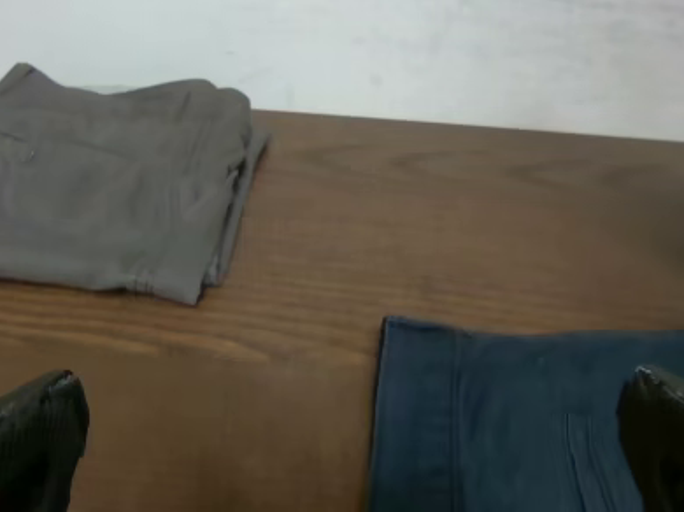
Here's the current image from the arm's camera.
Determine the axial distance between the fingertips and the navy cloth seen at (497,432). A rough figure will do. 13 centimeters
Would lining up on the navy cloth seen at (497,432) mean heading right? yes
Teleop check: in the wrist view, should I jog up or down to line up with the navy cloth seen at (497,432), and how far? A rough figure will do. down: 16 centimeters
